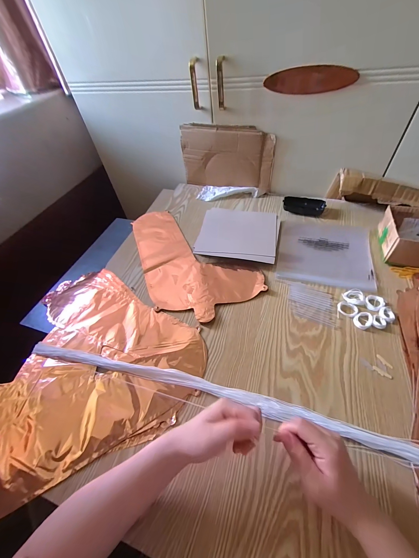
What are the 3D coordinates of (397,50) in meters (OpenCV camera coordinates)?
(0.408, -0.498, 0.511)

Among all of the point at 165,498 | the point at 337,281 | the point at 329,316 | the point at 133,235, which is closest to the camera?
the point at 165,498

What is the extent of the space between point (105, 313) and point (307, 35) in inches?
31.26

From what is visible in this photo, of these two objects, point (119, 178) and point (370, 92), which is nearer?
point (370, 92)

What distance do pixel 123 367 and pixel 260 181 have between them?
0.635 metres

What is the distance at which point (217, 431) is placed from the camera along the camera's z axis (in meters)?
0.243

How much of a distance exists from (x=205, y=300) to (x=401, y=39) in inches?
27.50

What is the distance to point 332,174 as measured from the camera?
2.175 ft

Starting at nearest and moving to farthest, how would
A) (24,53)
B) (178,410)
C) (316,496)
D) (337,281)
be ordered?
(316,496) → (178,410) → (337,281) → (24,53)

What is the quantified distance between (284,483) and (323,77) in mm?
762

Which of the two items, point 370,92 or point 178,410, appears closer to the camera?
point 178,410

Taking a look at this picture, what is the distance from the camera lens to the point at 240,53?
54.6 cm

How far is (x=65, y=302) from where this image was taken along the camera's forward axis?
21.70 inches

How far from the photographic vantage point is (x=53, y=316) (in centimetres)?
52.4

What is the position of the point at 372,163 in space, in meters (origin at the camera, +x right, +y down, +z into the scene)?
(0.428, -0.306, 0.618)

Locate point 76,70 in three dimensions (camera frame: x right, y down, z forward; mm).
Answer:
(-423, -666, 747)

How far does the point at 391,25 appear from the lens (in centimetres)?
49.7

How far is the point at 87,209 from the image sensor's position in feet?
3.226

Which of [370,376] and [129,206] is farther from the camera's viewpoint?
[129,206]

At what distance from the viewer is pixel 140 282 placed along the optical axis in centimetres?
55.9

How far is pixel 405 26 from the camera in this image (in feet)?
1.602

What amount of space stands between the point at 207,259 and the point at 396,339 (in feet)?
1.338

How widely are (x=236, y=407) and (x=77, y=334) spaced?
14.33 inches
